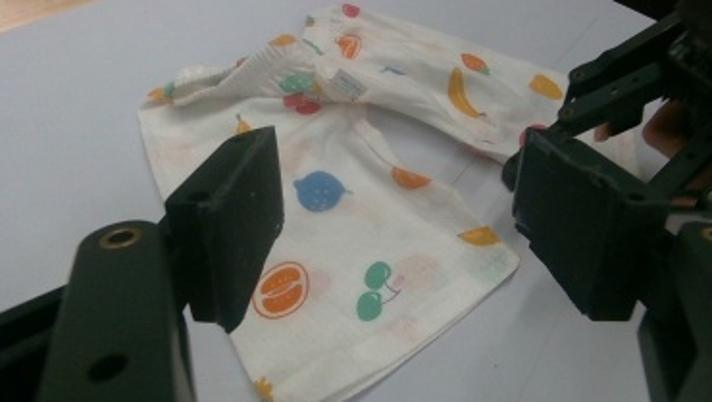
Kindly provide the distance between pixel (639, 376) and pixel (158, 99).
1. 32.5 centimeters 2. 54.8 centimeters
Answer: 1.
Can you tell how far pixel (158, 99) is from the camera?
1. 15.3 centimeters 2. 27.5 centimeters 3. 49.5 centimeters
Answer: 2.
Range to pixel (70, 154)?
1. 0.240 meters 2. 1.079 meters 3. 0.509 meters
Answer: 1.
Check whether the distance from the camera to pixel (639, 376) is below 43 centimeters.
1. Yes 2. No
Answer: 1.
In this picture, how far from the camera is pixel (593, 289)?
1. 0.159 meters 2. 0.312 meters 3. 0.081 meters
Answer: 3.
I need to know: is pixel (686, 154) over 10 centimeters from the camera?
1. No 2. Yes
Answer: 2.
